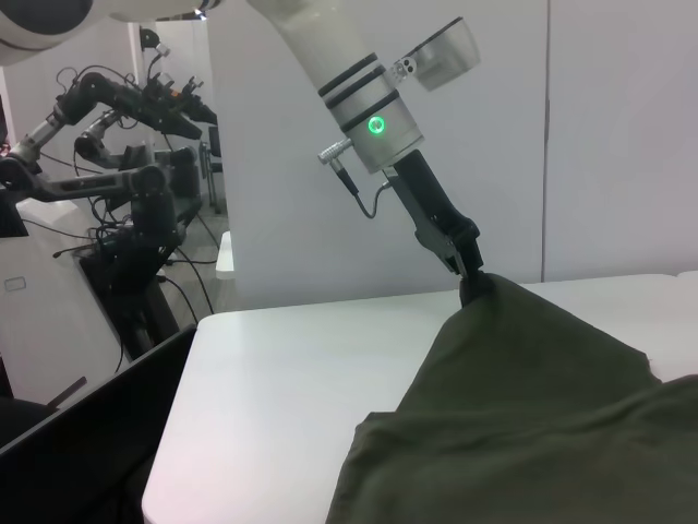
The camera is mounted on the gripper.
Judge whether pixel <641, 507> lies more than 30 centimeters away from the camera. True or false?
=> True.
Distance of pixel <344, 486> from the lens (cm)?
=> 42.8
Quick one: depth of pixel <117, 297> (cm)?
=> 186.4
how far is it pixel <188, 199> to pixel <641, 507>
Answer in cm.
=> 181.6
